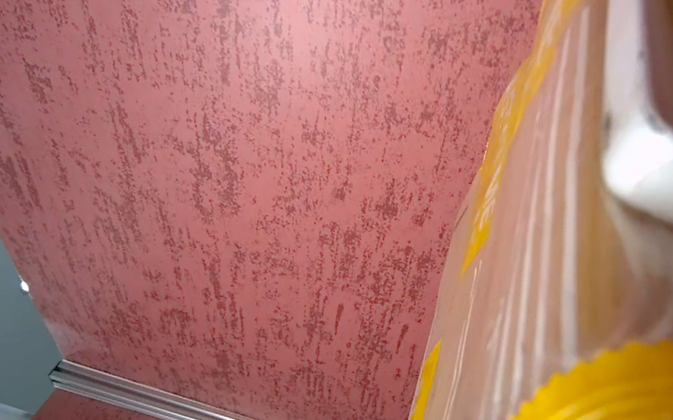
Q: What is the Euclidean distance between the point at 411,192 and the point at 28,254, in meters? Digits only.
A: 0.568
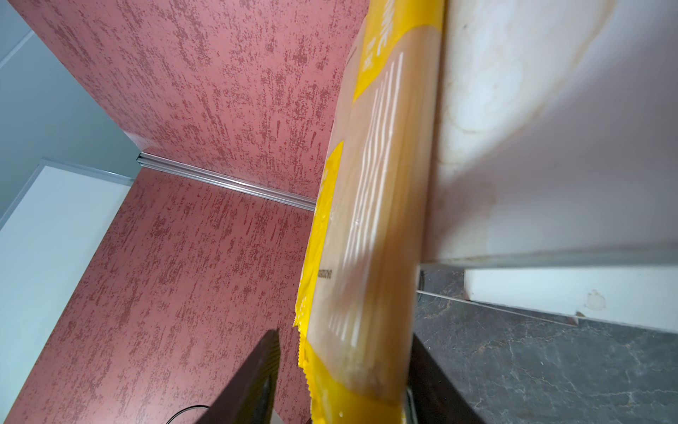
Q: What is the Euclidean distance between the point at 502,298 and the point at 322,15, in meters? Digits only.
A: 0.405
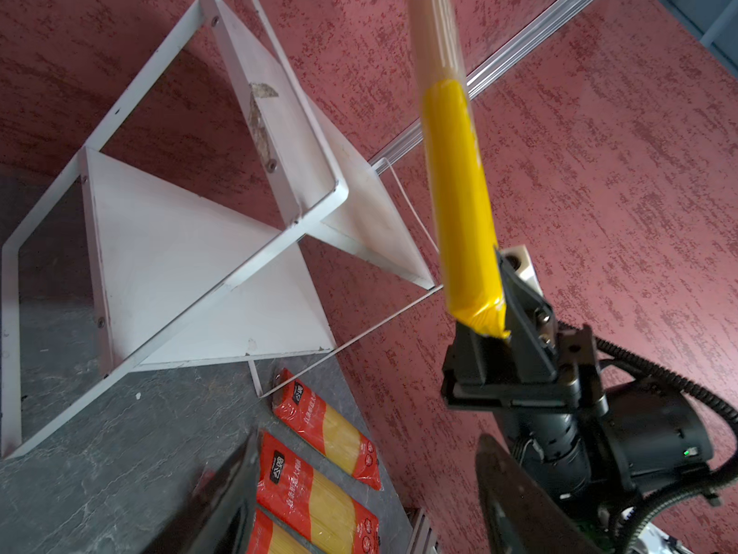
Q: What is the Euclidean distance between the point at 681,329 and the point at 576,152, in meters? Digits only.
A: 0.371
